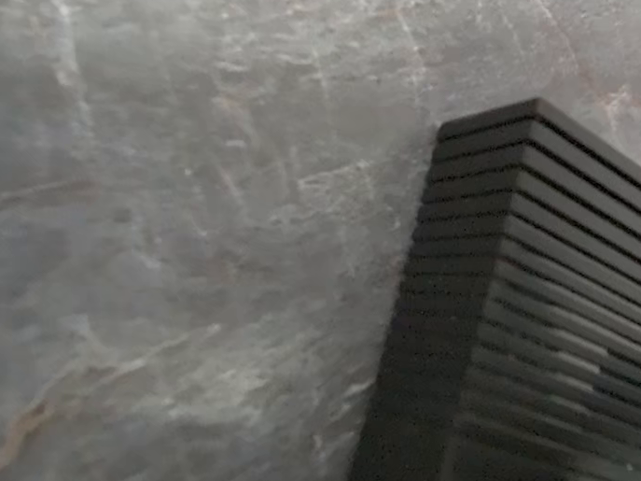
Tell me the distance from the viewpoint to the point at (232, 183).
about 4.1 inches
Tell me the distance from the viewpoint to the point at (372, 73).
about 4.5 inches
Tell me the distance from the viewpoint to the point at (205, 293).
about 4.0 inches
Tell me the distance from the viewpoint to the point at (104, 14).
about 3.8 inches
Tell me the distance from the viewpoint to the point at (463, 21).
about 4.9 inches
